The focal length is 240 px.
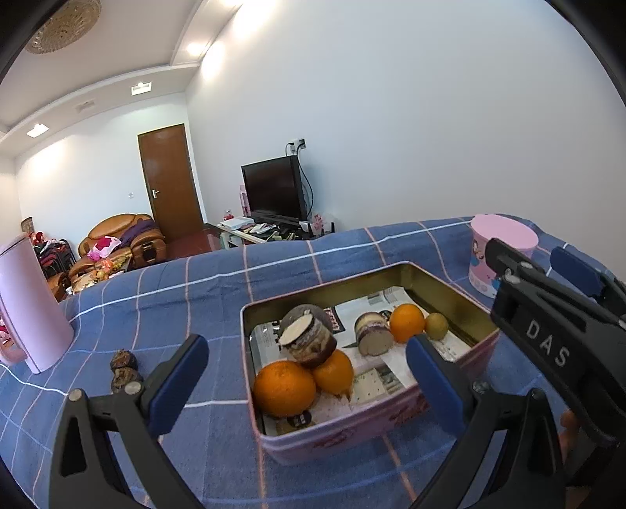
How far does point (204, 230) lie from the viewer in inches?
160.67

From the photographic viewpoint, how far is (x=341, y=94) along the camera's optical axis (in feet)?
3.577

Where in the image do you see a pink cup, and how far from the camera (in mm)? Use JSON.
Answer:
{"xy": [503, 230], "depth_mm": 228}

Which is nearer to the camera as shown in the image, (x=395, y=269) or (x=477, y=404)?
(x=477, y=404)

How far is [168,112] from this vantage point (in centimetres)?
309.0

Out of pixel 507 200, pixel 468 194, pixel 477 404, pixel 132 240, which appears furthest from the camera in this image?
pixel 132 240

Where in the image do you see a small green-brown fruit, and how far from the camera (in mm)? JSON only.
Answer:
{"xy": [436, 325], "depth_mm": 198}

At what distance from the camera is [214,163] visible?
2.887 meters

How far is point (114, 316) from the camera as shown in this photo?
28.4 cm

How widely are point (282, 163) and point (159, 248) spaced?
223.1cm

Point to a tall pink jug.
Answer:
(29, 305)

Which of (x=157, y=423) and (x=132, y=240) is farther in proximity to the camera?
(x=132, y=240)

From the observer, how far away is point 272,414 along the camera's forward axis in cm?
15.0

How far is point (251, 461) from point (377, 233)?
1.026 feet

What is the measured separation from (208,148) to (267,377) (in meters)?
3.556

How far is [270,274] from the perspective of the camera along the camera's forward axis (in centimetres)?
30.7

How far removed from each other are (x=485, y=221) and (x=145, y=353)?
1.565 ft

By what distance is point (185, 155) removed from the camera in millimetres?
3550

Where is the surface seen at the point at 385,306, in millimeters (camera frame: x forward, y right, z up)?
(269, 94, -45)

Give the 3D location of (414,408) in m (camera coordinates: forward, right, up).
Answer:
(0.130, 0.074, -0.096)

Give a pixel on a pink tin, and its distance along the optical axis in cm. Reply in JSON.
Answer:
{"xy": [363, 430], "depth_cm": 12.1}
